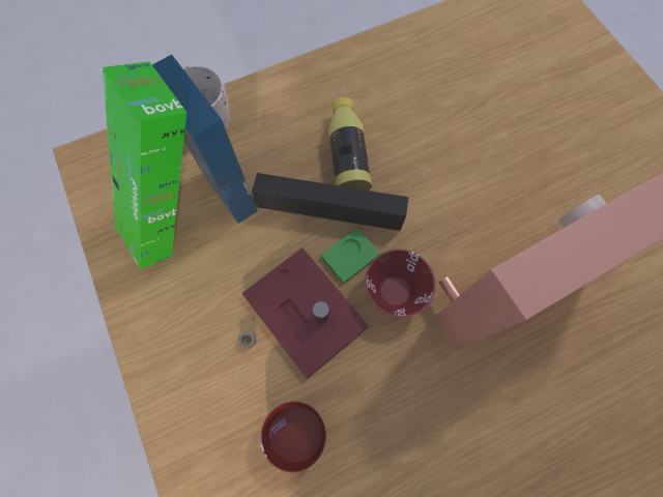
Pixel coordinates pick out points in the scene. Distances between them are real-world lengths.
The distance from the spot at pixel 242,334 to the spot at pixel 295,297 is 3.1 inches.
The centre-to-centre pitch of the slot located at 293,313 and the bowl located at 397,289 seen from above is 5.2 inches.
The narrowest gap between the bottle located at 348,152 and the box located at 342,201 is 0.2 inches.
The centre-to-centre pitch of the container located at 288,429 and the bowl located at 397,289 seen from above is 8.2 inches.
